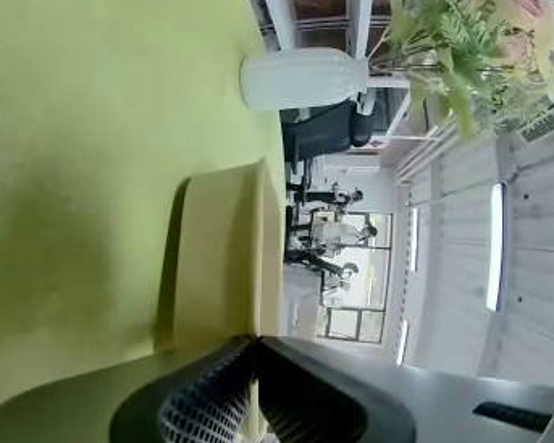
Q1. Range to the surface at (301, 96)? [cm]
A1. The depth is 23.7 cm.

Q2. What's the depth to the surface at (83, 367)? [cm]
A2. Its depth is about 7.5 cm.

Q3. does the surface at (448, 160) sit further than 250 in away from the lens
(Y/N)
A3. N

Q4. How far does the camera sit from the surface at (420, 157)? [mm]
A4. Around 4437 mm.

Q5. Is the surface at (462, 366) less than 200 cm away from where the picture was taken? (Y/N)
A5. N

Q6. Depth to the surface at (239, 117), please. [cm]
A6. Approximately 24.3 cm.

